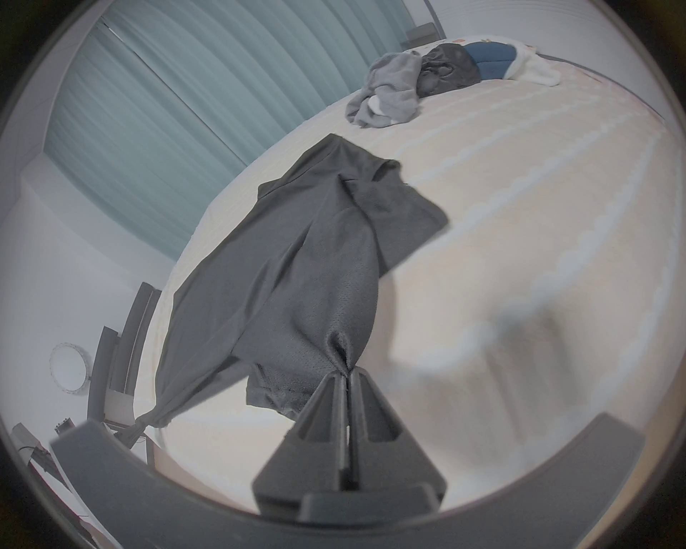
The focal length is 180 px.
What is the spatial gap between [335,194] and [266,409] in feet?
0.697

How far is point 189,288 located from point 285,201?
354mm

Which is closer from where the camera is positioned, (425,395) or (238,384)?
(425,395)

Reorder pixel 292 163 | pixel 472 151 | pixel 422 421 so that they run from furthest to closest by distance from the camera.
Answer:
pixel 292 163 → pixel 472 151 → pixel 422 421

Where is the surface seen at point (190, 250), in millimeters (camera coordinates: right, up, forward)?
(-679, 109, 679)

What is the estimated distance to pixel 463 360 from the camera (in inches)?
3.49

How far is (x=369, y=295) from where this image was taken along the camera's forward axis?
11.8 cm

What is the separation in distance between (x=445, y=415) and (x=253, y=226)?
0.358m

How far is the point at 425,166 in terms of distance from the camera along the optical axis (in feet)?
0.587

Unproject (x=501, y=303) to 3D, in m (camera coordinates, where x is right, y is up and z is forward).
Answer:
(0.096, -0.017, 0.091)

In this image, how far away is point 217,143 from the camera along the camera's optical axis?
3.582 feet

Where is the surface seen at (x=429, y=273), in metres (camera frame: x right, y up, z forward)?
(0.061, 0.001, 0.123)

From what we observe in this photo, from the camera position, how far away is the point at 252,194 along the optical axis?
48.4 cm

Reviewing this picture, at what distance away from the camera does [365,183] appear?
0.605 ft

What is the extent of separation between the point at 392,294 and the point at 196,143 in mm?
1855

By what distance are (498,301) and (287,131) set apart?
1606mm

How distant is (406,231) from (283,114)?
4.996 feet

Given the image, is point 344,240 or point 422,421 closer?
point 422,421

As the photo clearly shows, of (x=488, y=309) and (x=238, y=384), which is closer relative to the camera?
(x=488, y=309)

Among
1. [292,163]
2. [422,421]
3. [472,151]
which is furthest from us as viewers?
[292,163]

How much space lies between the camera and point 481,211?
0.405ft

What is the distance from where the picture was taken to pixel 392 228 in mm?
149

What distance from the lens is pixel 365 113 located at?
29.3 cm
